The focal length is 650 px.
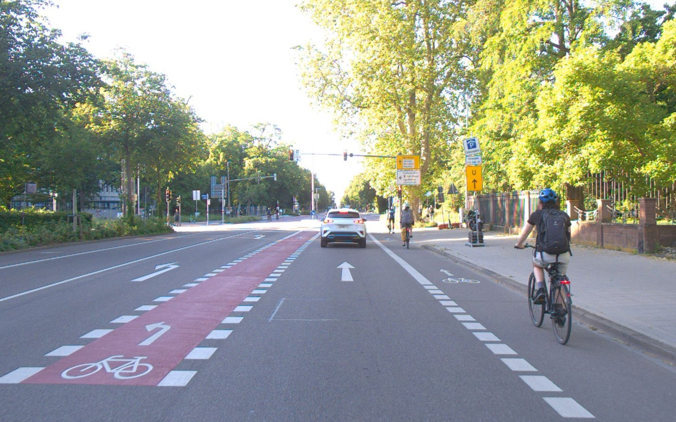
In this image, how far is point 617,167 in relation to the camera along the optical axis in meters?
24.2

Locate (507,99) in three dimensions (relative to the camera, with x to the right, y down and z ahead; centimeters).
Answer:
(814, -511, 3112)

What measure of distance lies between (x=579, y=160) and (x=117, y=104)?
28.6 metres

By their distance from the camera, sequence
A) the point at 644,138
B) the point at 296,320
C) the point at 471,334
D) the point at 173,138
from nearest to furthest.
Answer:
the point at 471,334, the point at 296,320, the point at 644,138, the point at 173,138

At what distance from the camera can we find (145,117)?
142 feet

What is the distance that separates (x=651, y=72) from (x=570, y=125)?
363 cm

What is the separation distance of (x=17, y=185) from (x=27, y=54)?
25095 mm

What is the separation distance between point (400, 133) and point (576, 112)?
3165 cm

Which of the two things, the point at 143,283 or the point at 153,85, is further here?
the point at 153,85

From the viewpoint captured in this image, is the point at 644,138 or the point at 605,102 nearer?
the point at 605,102

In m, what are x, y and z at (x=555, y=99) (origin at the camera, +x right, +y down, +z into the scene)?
(7.05, -3.43, 21.01)

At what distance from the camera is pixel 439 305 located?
1013cm

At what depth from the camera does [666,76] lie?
21.8 m

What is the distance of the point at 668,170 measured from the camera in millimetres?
20415

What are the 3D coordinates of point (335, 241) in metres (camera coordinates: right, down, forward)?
(-0.08, 1.15, 25.73)

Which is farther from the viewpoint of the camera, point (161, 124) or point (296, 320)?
point (161, 124)

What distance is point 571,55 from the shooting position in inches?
802

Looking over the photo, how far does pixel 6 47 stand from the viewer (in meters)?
22.0

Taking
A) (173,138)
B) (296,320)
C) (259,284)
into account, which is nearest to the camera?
(296,320)

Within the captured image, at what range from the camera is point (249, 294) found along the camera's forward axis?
11238 mm

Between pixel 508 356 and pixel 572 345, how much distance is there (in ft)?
3.23

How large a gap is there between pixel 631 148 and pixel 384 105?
2871cm

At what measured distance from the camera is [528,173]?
80.4ft
